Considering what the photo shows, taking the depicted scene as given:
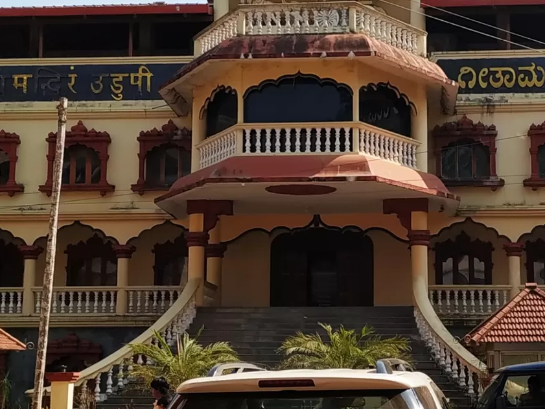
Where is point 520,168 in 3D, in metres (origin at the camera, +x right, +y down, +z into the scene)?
(5.88, -0.86, 22.29)

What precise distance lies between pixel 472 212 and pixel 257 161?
240 inches

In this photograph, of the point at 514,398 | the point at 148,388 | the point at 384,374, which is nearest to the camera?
the point at 384,374

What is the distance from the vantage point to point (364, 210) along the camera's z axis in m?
21.2

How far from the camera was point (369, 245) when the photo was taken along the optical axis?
2262 cm

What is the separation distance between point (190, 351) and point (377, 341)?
10.3 feet

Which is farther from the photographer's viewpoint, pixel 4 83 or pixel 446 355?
pixel 4 83

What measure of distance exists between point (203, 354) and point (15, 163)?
35.0ft

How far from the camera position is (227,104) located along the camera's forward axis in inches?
806

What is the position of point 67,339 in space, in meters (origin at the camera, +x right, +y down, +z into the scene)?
(-4.68, 3.09, 22.28)

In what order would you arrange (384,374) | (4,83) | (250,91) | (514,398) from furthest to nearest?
(4,83) → (250,91) → (514,398) → (384,374)

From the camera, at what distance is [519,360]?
14.4 m

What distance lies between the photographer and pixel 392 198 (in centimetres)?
1992

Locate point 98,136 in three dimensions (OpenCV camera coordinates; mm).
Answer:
(-4229, -1659, 23498)

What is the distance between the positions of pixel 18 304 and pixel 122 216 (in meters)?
3.18

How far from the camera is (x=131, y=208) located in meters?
23.3

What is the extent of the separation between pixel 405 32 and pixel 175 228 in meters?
7.63

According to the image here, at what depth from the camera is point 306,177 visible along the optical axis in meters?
18.3

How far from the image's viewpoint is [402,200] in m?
20.0

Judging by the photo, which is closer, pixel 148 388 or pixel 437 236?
pixel 148 388

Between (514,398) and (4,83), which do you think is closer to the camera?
(514,398)

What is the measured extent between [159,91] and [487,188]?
794cm

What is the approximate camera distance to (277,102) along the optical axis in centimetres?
1969
